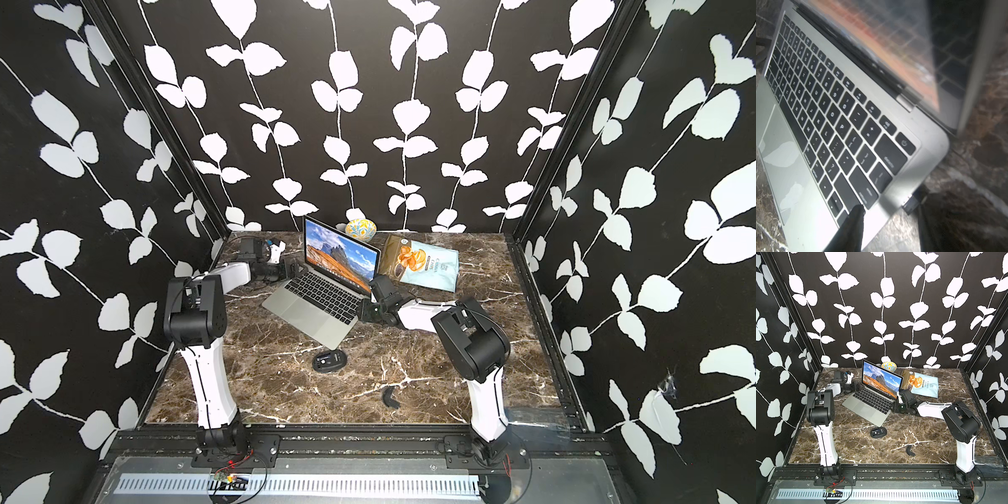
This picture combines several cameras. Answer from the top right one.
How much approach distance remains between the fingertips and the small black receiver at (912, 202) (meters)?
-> 0.006 meters
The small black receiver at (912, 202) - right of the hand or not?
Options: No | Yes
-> Yes
